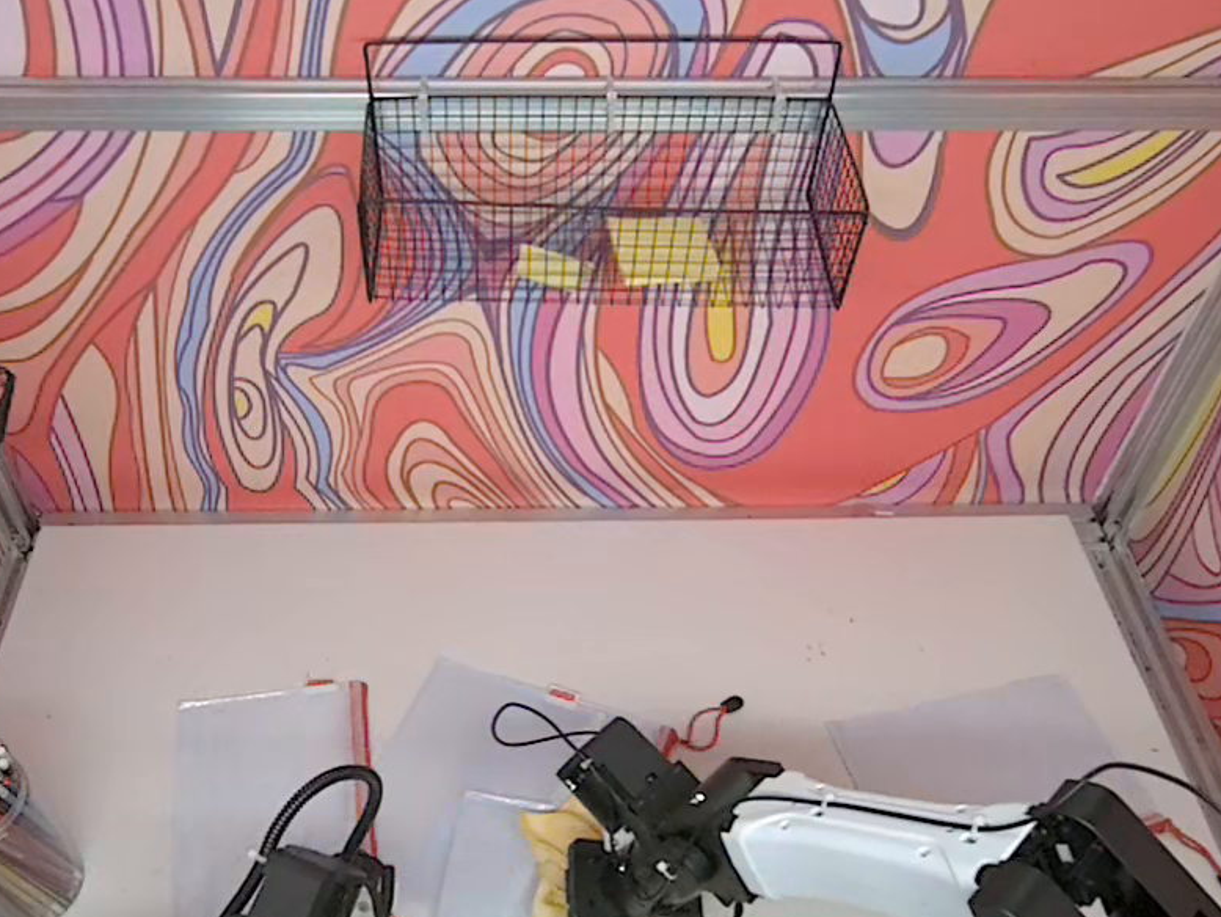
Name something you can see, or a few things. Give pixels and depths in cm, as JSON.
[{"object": "yellow sticky note pad", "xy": [652, 247], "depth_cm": 91.5}, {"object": "small yellow sticky note", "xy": [543, 266], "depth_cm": 83.9}]
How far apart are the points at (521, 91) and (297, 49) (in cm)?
18.2
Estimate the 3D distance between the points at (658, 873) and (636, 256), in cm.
49.9
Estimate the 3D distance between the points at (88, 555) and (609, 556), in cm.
57.0
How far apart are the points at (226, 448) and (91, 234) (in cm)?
25.2
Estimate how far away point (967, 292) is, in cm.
106.2
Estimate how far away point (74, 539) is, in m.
1.243
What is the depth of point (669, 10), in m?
0.893
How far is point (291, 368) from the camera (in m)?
1.132
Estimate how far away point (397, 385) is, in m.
1.144
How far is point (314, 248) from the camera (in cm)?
103.5
